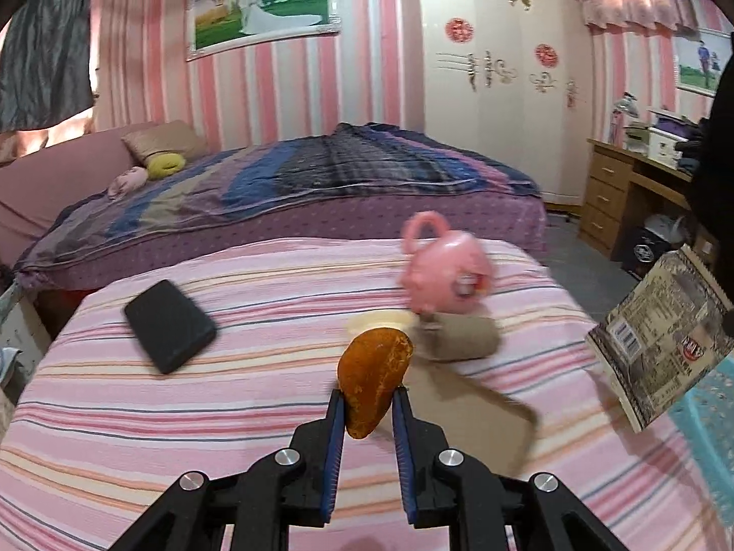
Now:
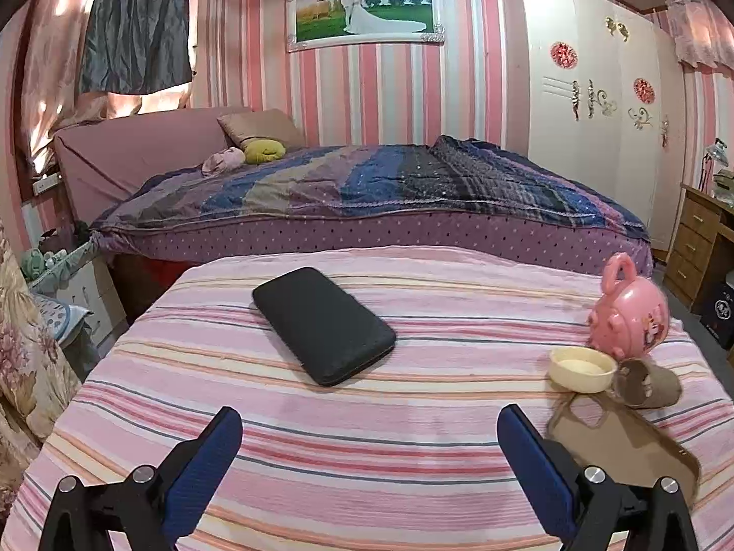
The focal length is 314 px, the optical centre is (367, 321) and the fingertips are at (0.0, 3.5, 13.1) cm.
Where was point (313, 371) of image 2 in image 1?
[158, 364]
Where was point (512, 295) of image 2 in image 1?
[335, 272]
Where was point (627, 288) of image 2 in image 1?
[433, 244]
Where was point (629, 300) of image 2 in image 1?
[436, 255]
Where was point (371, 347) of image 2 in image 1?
[197, 339]
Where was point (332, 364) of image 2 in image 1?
[168, 357]
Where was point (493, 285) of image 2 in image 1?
[315, 266]
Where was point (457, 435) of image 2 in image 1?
[252, 400]
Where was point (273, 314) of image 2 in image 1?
[134, 324]
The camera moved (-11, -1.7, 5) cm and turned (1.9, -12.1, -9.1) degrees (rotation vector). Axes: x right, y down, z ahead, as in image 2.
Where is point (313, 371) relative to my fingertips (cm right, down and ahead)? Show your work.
Match in image 1: (158, 364)
Lens distortion: too large to triangulate
Estimated depth: about 23.6 cm
Right of the camera = (x - centre x) * depth / focal length = (313 - 367) * 23.6 / 314 = -4.1 cm
Down from the camera = (y - centre y) * depth / focal length = (371 - 321) * 23.6 / 314 = 3.8 cm
From the fingertips = (right, down, depth) - fingertips = (-4.1, 3.8, 23.6) - (0.0, 3.5, 13.1) = (-4.1, 0.3, 10.5) cm
Would the fingertips close on that exact spot? no
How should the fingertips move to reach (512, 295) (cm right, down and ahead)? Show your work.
Match in image 1: (335, 272)
Lens distortion: too large to triangulate
Estimated depth: about 31.1 cm
Right of the camera: about 15.6 cm
Down from the camera: about -2.8 cm
From the fingertips = (right, down, depth) - fingertips = (15.6, -2.8, 31.1) - (0.0, 3.5, 13.1) = (15.6, -6.3, 18.0) cm
Would the fingertips close on that exact spot? no
